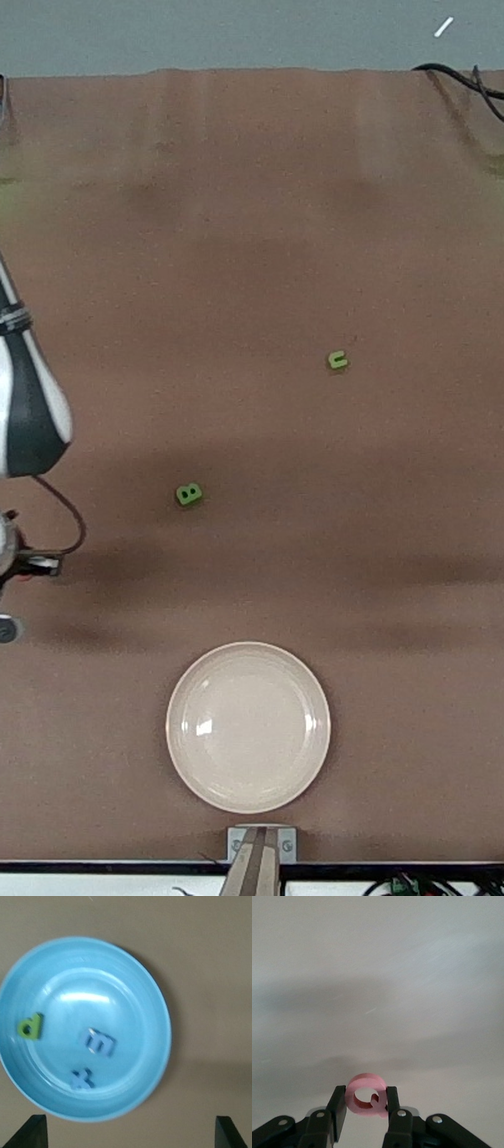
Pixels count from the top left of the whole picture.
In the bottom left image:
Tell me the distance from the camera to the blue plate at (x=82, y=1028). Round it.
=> It's about 33 centimeters away.
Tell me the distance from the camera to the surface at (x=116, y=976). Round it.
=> It's about 31 centimeters away.
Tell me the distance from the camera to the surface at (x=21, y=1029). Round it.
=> It's about 34 centimeters away.
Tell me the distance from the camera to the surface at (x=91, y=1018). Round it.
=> It's about 33 centimeters away.
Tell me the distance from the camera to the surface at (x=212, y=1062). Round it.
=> It's about 31 centimeters away.
